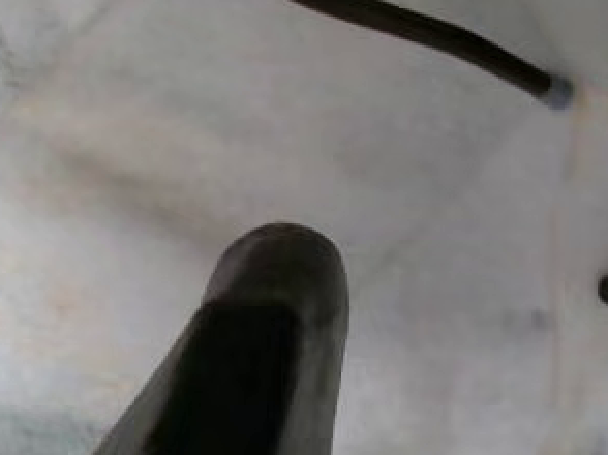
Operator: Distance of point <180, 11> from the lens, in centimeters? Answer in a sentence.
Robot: Point <180, 11> lies at roughly 69 centimeters from the camera.
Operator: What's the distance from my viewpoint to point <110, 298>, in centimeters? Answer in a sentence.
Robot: Seen from the camera, point <110, 298> lies at a depth of 66 centimeters.
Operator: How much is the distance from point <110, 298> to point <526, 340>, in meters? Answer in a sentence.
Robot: A string stretched from point <110, 298> to point <526, 340> would measure 0.32 meters.
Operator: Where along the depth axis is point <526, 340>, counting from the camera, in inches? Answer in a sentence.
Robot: In camera coordinates, point <526, 340> has a depth of 24 inches.
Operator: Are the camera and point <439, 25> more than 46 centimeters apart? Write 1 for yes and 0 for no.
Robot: 1
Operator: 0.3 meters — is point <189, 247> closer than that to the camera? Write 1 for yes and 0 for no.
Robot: 0
